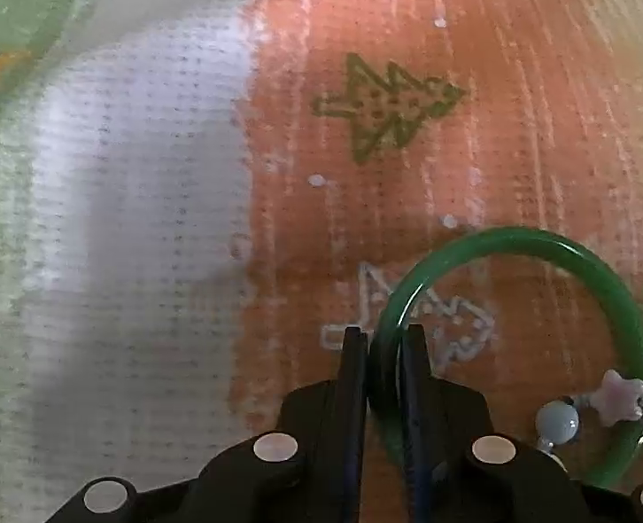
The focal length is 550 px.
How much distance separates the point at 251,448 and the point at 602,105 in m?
0.14

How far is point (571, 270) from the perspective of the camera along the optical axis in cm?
12.8

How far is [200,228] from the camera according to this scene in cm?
14.0

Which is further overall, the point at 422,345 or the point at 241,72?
the point at 241,72

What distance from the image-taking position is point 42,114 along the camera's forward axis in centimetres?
15.2

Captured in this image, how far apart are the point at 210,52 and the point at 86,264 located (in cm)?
7.4

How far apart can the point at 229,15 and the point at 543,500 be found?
0.16 metres

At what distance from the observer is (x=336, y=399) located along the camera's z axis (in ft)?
0.31

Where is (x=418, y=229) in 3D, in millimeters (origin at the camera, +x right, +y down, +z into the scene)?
(25, -8, 138)

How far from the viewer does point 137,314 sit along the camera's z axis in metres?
0.13

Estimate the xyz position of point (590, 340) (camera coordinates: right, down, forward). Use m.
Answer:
(0.067, 0.021, 0.125)

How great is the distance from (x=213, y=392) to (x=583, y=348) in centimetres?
9.1

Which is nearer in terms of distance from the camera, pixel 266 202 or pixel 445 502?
pixel 445 502

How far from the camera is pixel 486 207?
13.8cm

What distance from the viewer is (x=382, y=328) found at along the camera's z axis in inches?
4.84

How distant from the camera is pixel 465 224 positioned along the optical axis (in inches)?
5.40

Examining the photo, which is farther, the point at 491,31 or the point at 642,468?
the point at 491,31
